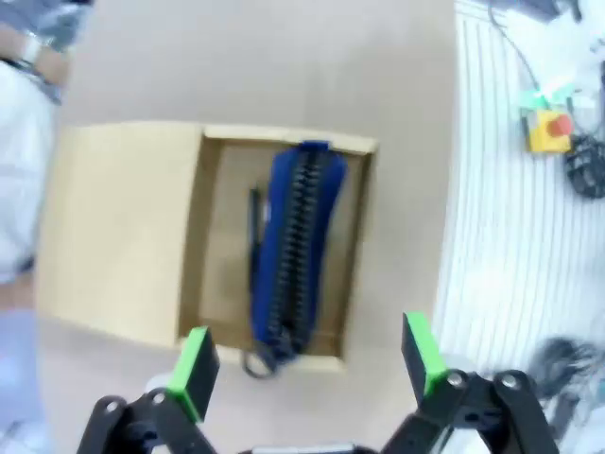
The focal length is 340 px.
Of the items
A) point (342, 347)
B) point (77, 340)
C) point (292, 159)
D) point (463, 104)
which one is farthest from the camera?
point (463, 104)

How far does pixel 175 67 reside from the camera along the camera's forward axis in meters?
0.417

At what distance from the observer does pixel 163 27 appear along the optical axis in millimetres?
415

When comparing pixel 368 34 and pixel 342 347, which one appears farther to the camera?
pixel 368 34

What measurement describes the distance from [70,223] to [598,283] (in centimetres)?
98.4

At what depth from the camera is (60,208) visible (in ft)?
1.121

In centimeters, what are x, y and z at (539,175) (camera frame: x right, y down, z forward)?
(46.3, -11.2, 55.7)

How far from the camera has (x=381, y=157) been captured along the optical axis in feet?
1.383

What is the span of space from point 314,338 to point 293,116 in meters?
0.281

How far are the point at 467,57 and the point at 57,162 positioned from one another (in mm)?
701

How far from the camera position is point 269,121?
0.420 meters

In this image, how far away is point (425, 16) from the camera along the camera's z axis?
1.361ft

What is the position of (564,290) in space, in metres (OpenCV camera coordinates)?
(0.546, 0.122, 0.563)

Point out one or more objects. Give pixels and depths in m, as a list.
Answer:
- open-flapped box (122, 235): 0.337 m
- navy pouch (297, 246): 0.311 m

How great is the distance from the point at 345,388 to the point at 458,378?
36.2 centimetres

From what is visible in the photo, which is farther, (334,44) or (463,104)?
(463,104)

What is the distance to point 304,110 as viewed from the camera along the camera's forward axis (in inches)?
16.52

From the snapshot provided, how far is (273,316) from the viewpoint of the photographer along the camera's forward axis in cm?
31.0
